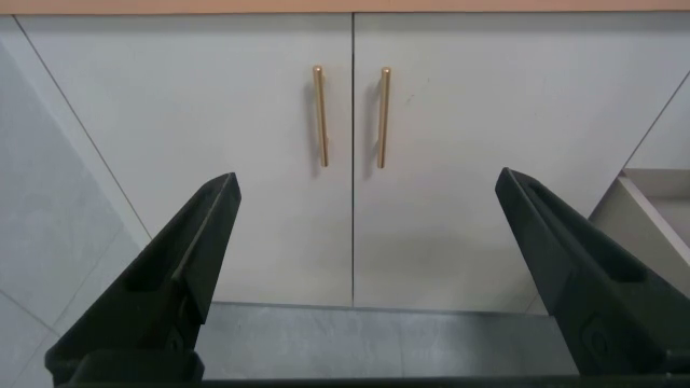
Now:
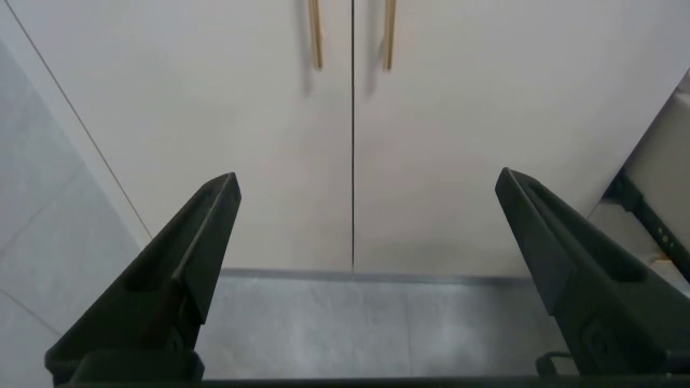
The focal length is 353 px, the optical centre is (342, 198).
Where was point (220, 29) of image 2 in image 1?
[244, 132]
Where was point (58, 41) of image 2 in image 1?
[110, 138]
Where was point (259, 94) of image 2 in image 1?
[274, 176]
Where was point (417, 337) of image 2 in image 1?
[409, 363]
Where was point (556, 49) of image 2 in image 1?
[521, 148]
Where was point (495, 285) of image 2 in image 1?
[480, 314]
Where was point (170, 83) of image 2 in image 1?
[200, 168]
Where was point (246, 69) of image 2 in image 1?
[264, 159]
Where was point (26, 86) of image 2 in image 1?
[80, 170]
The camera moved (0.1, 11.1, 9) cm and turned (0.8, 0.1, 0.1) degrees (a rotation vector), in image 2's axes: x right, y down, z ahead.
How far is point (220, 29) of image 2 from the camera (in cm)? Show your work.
Same point in image 1: (244, 132)
Lens distortion: small
With the camera's turn undone = (244, 132) rotated by (-0.8, -0.1, -0.1) degrees = (243, 137)
Disparity in y = 137 - 29 = 108 px
Pixels from centre = 137 - 198 = -61 px
Depth = (focal length * move down - pixels from centre * move ahead) / disparity = (353 * 11.1 - (-61) * 9) / 108 = (3918.3 - (-549)) / 108 = 4467.3 / 108 = 41.4 cm
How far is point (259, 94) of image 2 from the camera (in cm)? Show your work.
Same point in image 1: (274, 176)
Lens distortion: small
With the camera's turn undone = (274, 176) rotated by (-0.8, -0.1, -0.1) degrees = (273, 181)
Disparity in y = 181 - 94 = 87 px
Pixels from centre = 181 - 198 = -17 px
Depth = (focal length * move down - pixels from centre * move ahead) / disparity = (353 * 11.1 - (-17) * 9) / 87 = (3918.3 - (-153)) / 87 = 4071.3 / 87 = 46.8 cm
